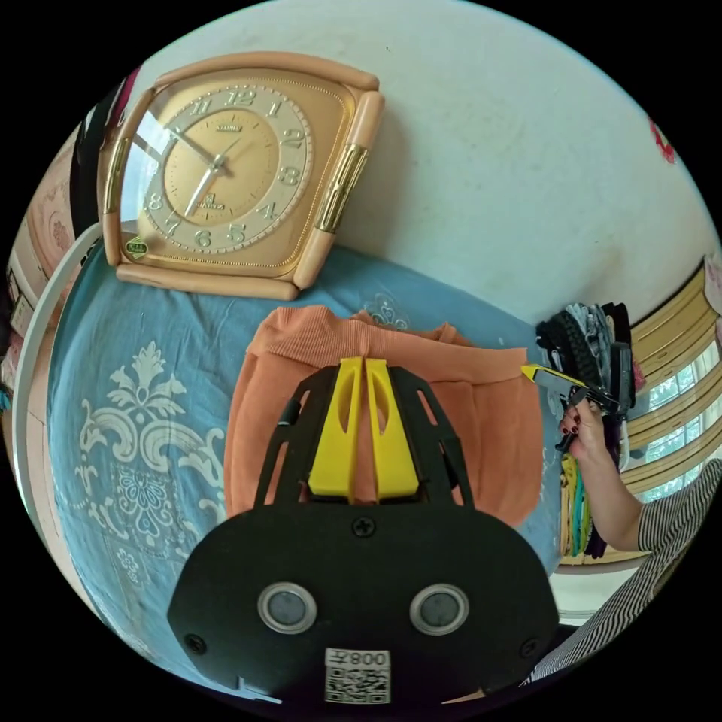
Checking: how far is the spot at <196, 412> from my camera right now? Roughly is fine.
I'd say 30 cm.
Where along the depth axis is the spot at <497, 274>, counting from the camera? Roughly is fine.
Roughly 75 cm from the viewpoint.
Quick sanity check: the spot at <216, 318> more than 70 cm out from the camera? (Y/N)
N.
The spot at <207, 356> is how far from the camera? Roughly is fine.
Looks like 35 cm.
Depth order question: does the spot at <515, 271> come after the spot at <189, 406> going away from the camera? (Y/N)
Y.
Depth estimate for the spot at <204, 429>, please. Roughly is fine.
29 cm or so.
Please estimate how far the spot at <204, 429> lies from the spot at <497, 274>. Roughly is fine.
109 cm
